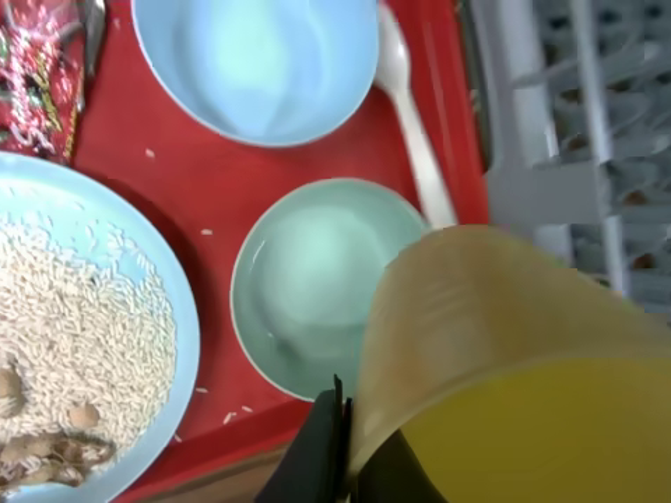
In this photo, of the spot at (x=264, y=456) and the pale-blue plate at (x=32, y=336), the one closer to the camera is the pale-blue plate at (x=32, y=336).
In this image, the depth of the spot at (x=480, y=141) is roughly 29.4 centimetres.
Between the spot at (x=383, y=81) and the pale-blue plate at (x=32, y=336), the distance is 23.8 centimetres.
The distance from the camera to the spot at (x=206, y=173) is 25.7 centimetres.
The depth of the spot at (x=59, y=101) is 22.8 centimetres.
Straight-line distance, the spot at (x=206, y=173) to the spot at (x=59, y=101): 7.7 centimetres.
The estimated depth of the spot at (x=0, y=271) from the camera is 22.2 centimetres.
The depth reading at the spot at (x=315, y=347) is 27.9 centimetres.
